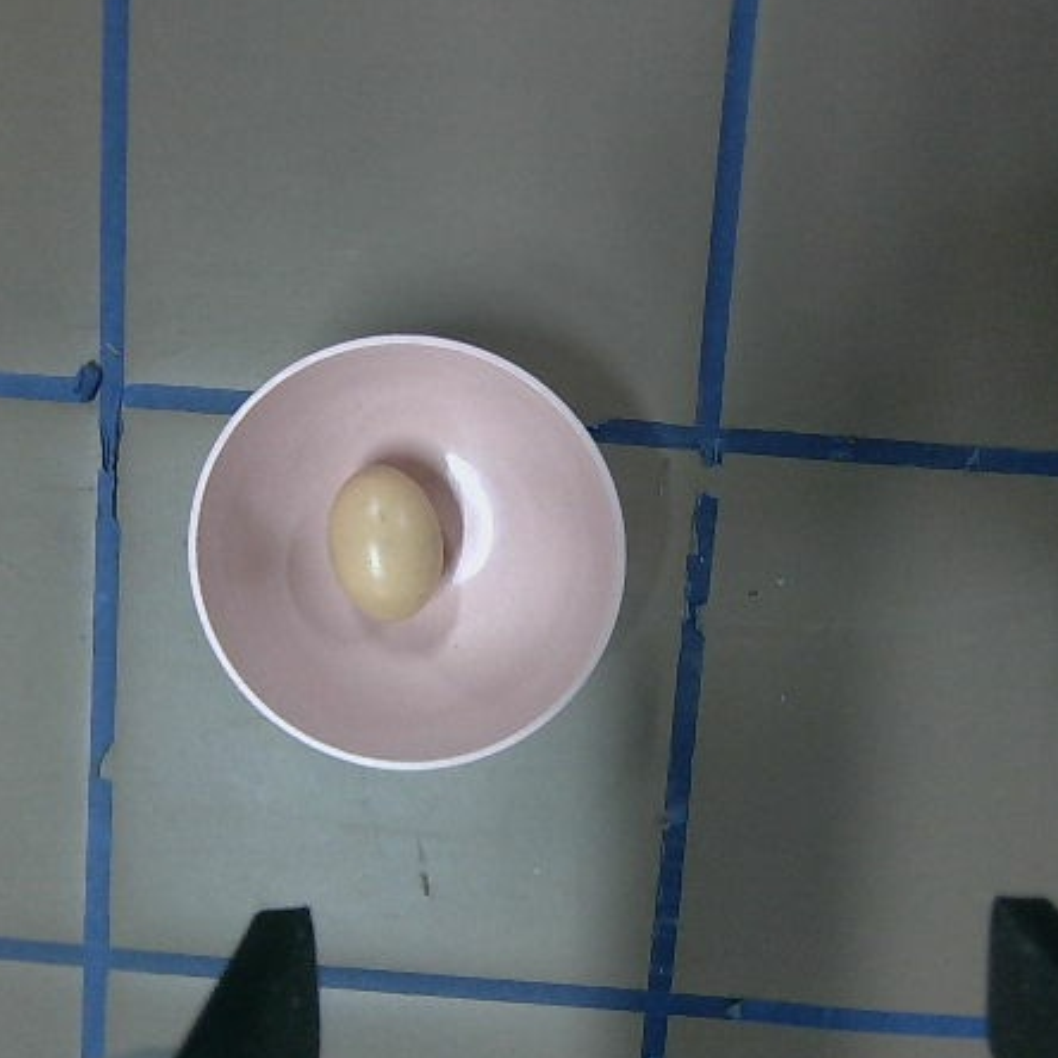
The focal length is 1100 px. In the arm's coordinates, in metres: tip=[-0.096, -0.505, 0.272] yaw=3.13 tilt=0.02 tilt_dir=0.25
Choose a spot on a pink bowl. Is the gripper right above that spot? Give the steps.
Pink bowl: pixel (444, 687)
Where the gripper would land: (607, 634)
Offset right in the image ≈ -0.062 m
Offset up in the image ≈ -0.029 m
Image right, in the arm's axes = (cos(yaw), sin(yaw)) = (cos(3.13), sin(3.13)) = (-1.000, 0.012)
Image up, in the arm's axes = (-sin(yaw), cos(yaw)) = (-0.012, -1.000)
Move = offset right · image right + offset up · image up = -0.062 · (-1.000, 0.012) + (-0.029) · (-0.012, -1.000) = (0.062, 0.028) m
Goal = tip + move = (-0.096, -0.505) + (0.062, 0.028) = (-0.034, -0.477) m
Distance to move = √(0.062² + 0.028²) = 0.068 m
Lined up (within 0.02 m)? 0.068 ≥ 0.02, so no
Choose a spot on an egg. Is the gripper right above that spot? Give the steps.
Egg: pixel (387, 527)
Where the gripper would land: (607, 634)
Offset right in the image ≈ -0.079 m
Offset up in the image ≈ 0.035 m
Image right, in the arm's axes = (cos(yaw), sin(yaw)) = (cos(3.13), sin(3.13)) = (-1.000, 0.012)
Image up, in the arm's axes = (-sin(yaw), cos(yaw)) = (-0.012, -1.000)
Move = offset right · image right + offset up · image up = -0.079 · (-1.000, 0.012) + 0.035 · (-0.012, -1.000) = (0.079, -0.036) m
Goal = tip + move = (-0.096, -0.505) + (0.079, -0.036) = (-0.017, -0.541) m
Distance to move = √(0.079² + (-0.036)²) = 0.087 m
Lined up (within 0.02 m)? 0.087 ≥ 0.02, so no
